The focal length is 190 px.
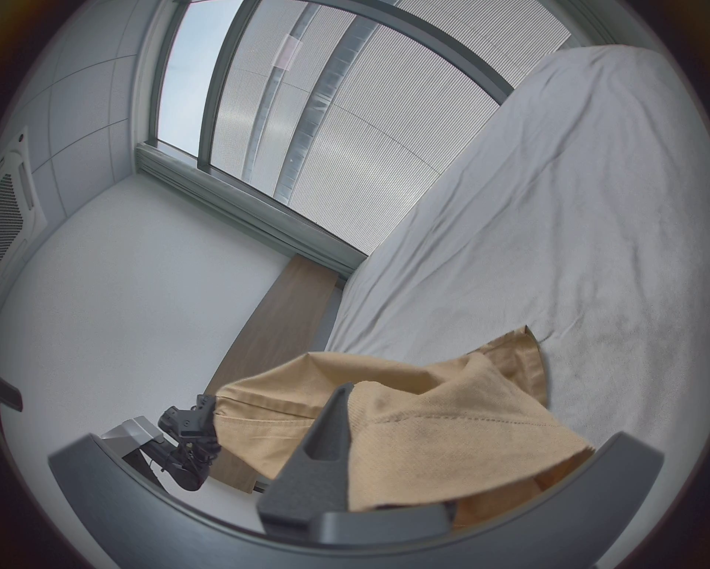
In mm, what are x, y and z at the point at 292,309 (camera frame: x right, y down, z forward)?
(-402, 163, 1197)

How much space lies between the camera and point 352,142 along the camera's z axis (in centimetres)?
100.9

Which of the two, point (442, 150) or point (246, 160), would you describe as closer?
point (442, 150)

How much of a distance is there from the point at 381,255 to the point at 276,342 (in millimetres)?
785

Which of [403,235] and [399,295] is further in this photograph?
[403,235]

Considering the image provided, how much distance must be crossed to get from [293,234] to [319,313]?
1.966 feet

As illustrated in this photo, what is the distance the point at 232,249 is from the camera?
1304 mm

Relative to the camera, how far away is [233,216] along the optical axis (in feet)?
4.342

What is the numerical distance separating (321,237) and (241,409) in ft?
4.176

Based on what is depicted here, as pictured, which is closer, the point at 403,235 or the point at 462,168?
the point at 462,168

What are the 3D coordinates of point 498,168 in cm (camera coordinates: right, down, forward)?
(42.7, -34.4, 43.2)

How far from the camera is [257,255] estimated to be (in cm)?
139.6

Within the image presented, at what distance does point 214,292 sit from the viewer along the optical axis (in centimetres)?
105.5

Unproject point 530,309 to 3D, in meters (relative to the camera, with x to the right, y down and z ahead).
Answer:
(0.260, 0.036, 0.220)

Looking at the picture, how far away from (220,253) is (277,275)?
1.519 ft

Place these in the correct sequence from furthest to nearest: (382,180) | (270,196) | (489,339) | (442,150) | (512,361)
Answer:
(270,196) > (382,180) > (442,150) > (489,339) > (512,361)

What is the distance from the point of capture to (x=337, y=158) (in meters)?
1.093

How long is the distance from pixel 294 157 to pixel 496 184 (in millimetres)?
1225

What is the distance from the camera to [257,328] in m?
1.026

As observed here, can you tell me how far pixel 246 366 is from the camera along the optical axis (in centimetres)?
87.8

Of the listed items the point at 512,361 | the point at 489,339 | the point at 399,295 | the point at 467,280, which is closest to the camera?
the point at 512,361

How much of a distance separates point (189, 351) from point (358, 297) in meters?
0.978

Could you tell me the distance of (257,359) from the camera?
928 mm
